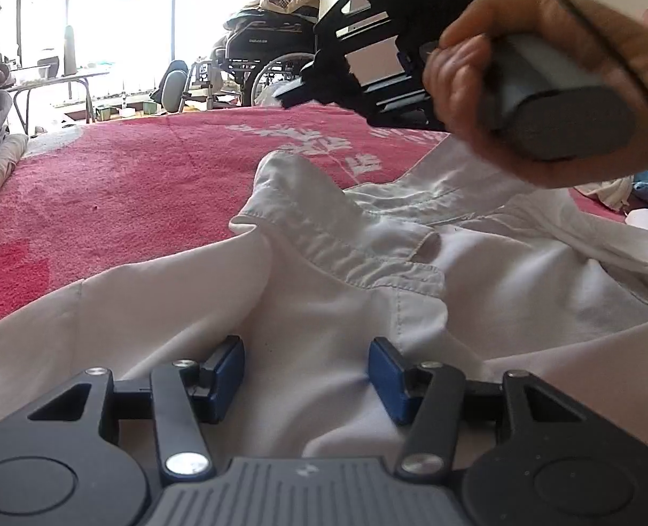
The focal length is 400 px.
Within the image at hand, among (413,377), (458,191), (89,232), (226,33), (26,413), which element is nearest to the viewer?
(26,413)

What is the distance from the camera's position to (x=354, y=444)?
0.113 meters

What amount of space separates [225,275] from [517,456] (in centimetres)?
12.5

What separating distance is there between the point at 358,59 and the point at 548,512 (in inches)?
65.27

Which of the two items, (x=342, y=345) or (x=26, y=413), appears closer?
(x=26, y=413)

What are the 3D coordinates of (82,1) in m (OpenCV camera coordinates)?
(-1.683, -1.843, 1.964)

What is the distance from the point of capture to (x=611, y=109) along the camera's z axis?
0.098 m

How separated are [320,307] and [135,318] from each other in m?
0.075

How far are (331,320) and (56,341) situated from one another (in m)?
0.114

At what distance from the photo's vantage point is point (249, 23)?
1613 mm

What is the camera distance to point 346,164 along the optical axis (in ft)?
1.145

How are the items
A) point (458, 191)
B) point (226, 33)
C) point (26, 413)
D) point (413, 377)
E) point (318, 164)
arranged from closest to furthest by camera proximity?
1. point (26, 413)
2. point (413, 377)
3. point (458, 191)
4. point (318, 164)
5. point (226, 33)

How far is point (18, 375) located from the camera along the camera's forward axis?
0.387 feet

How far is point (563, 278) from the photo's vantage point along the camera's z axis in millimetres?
203

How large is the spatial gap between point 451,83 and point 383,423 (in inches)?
4.78

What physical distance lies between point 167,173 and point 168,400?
0.264 metres

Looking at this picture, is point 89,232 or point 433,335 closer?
point 433,335

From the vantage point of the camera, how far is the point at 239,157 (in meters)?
0.347

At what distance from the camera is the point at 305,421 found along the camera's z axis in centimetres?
12.4

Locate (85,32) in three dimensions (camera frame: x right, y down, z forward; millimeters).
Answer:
(-1672, -1631, 2101)

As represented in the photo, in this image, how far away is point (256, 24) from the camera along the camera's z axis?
5.297ft

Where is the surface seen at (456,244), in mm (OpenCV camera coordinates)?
(72, -10, 209)

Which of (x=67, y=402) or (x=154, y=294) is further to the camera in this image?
(x=154, y=294)
